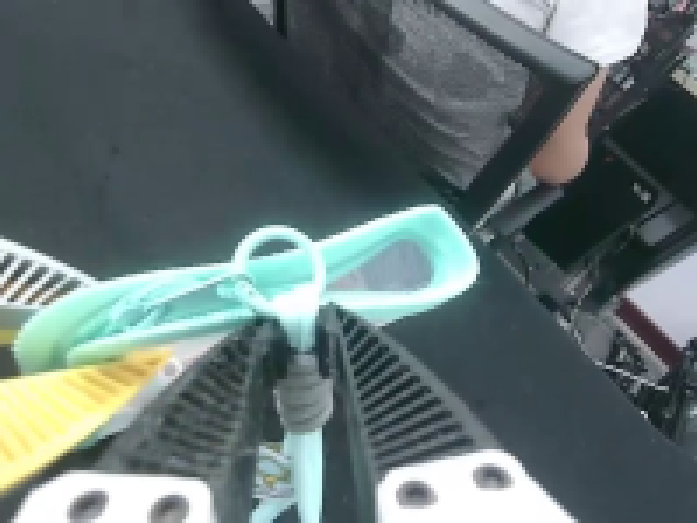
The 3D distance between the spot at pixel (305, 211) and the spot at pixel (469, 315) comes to 16.3 cm.
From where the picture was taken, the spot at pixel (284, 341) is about 12.1 cm away.
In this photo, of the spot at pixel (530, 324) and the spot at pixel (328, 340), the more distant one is the spot at pixel (530, 324).
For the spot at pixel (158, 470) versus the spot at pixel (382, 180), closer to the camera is the spot at pixel (158, 470).
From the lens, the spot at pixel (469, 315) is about 41.1 cm away.
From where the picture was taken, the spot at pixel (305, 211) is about 41.0 cm away.
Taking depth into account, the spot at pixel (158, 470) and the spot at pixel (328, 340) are 4.7 cm apart.
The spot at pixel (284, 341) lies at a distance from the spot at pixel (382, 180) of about 36.0 cm.
